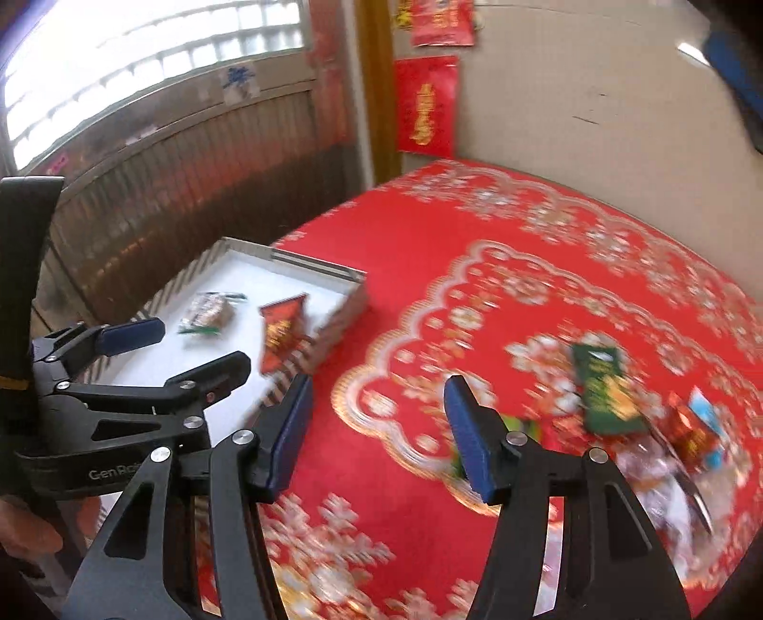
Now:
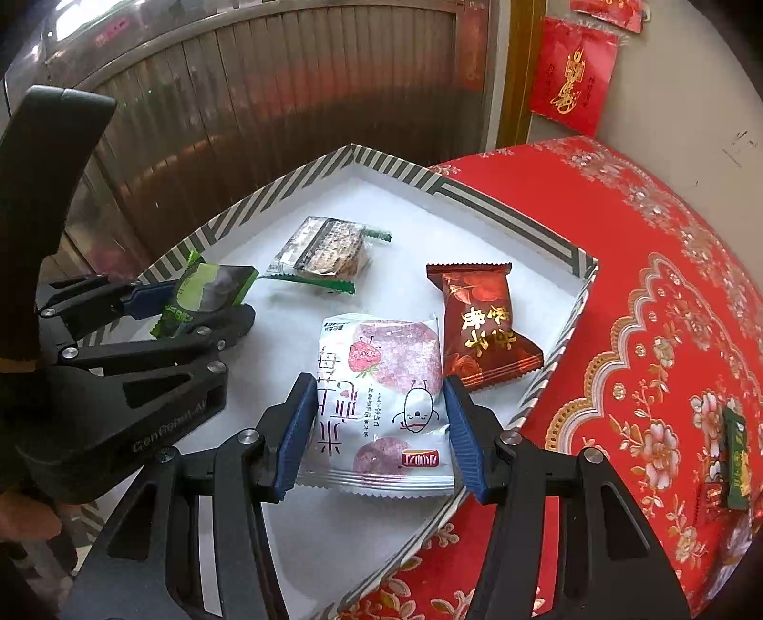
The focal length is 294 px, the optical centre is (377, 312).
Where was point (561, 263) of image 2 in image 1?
[345, 282]
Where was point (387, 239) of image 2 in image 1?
[243, 297]
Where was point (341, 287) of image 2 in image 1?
[213, 330]
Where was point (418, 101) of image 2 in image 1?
[294, 173]
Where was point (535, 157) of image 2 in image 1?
[375, 199]
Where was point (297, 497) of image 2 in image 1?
hidden
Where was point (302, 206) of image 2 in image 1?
[200, 286]
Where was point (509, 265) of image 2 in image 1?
[305, 295]
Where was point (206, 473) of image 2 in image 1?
on the gripper
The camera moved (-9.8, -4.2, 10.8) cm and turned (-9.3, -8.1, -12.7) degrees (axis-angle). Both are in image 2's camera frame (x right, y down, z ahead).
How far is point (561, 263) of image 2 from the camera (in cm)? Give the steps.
Same point in image 1: (345, 282)
Lens distortion: too large to triangulate
Depth ≈ 16.2 cm
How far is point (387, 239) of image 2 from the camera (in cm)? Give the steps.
Same point in image 1: (243, 297)
Lens distortion: too large to triangulate
Depth ≈ 19.8 cm
